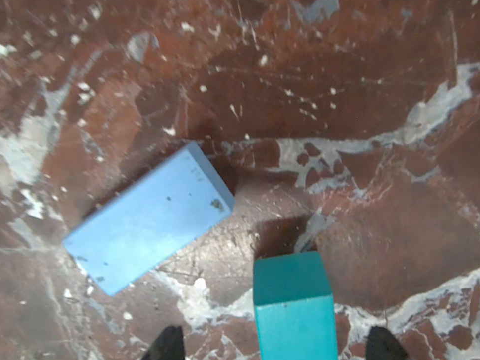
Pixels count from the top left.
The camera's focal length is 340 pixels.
Measured in the wrist cam image, the loose light blue block's vertical distance from the end effector's aim line is 0.3 in up.
The fingertips would draw level with the loose light blue block after a forward move of 1.7 in.
In the pointing direction, the distance still to close between the jaws and the teal cube is 1.0 in.
